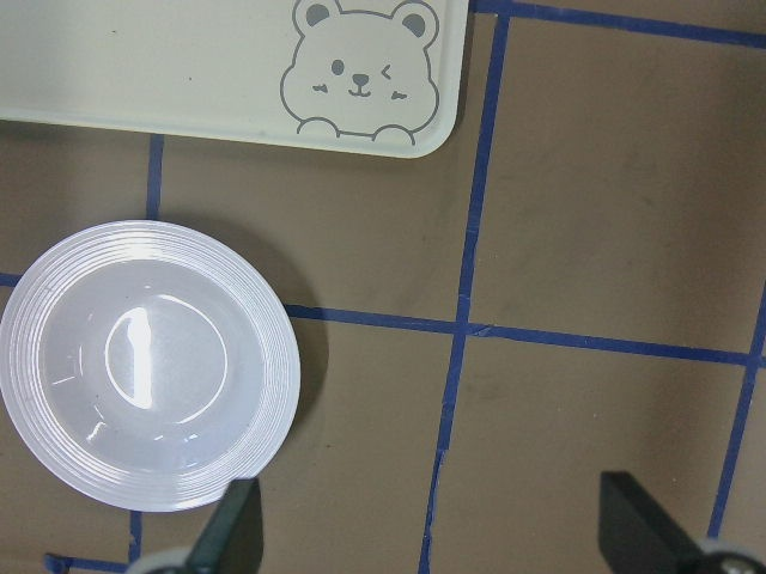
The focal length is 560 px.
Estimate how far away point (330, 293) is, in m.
0.433
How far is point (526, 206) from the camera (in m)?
0.422
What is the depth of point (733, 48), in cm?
40.3
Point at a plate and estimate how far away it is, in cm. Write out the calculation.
Location: (150, 365)
Endpoints: (149, 221), (149, 510)
Size in the image = 510 - 221 = 289 px
Physical size ≈ 22.2 cm
Distance = focal length · physical size / size in the image = 560 · 22.2 / 289 = 43.0 cm
